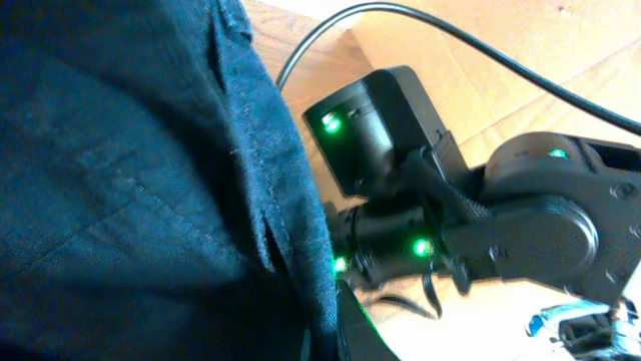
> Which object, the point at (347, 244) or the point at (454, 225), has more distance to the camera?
the point at (347, 244)
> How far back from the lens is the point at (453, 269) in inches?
6.5 in
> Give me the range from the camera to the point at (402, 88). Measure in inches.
6.4 in
